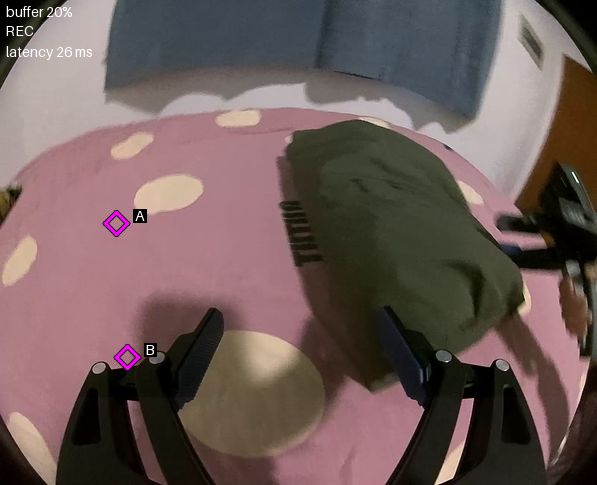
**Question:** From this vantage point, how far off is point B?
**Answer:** The distance from the camera to point B is 12.9 centimetres.

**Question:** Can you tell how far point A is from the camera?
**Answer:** From the lens, point A is about 22.4 centimetres away.

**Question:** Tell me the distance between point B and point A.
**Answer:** Going straight from point B to point A covers 18.1 centimetres.

